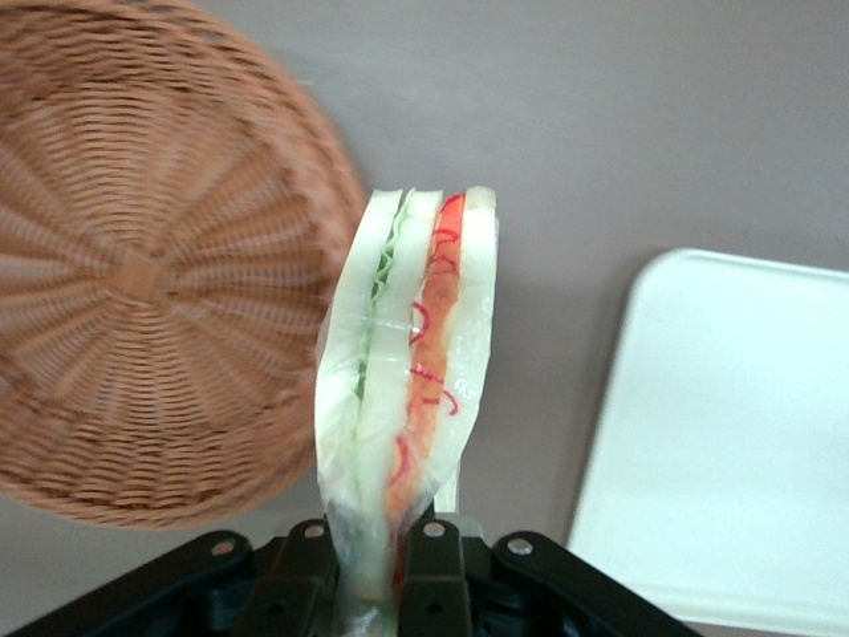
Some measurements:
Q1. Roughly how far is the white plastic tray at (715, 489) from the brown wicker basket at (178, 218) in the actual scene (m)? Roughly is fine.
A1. 0.40

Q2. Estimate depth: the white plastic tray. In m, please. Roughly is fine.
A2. 0.36

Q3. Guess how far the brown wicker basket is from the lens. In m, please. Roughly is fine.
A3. 0.30

